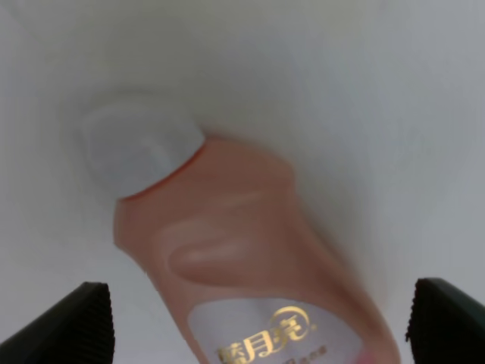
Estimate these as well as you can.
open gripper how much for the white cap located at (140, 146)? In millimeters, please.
24 mm
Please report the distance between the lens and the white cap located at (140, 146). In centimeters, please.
11.8 cm
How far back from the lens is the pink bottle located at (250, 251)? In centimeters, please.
12.2 cm
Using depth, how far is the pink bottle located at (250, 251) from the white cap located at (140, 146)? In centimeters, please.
4.0 cm
